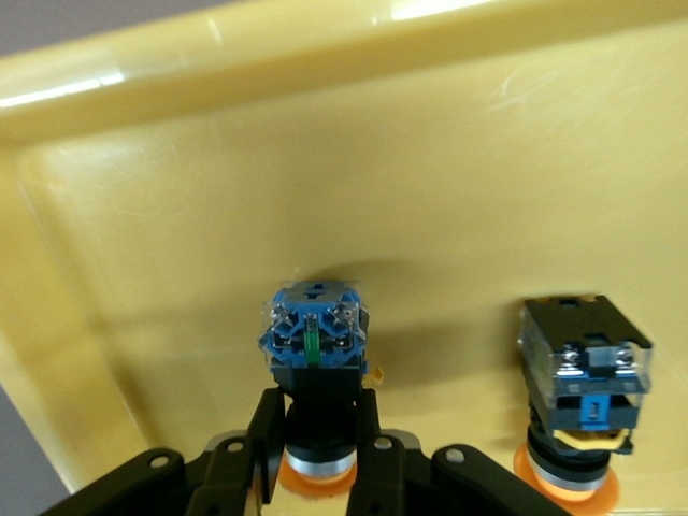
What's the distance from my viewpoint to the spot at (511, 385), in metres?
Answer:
Its depth is about 0.18 metres.
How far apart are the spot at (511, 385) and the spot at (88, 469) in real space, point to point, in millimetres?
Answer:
Straight line: 201 millimetres.
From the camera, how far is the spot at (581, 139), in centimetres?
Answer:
14 centimetres.
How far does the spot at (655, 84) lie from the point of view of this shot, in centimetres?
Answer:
Its depth is about 13 centimetres.
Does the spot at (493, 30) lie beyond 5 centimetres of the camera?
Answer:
Yes.
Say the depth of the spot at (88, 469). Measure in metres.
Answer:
0.20 metres or so.
